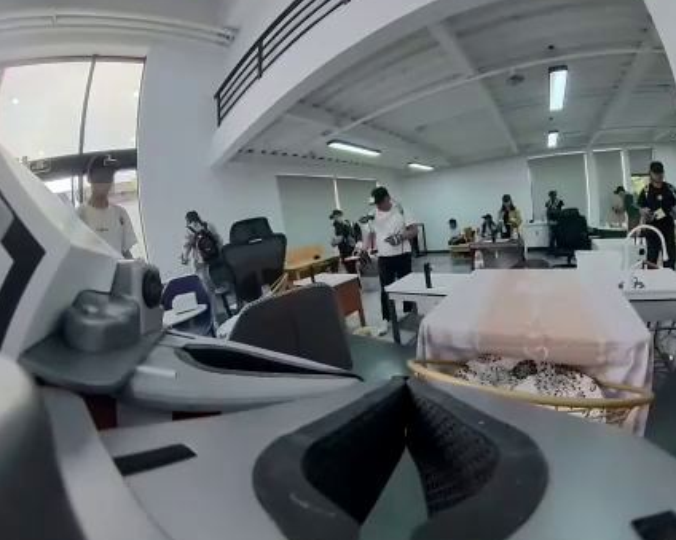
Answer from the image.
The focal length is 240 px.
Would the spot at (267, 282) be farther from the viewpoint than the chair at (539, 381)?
yes
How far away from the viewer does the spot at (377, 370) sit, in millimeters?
1555 mm
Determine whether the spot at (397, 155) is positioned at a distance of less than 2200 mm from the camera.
no
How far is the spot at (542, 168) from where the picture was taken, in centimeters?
378.7 cm
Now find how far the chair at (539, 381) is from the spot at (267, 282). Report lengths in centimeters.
182.3 cm
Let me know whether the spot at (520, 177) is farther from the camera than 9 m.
no
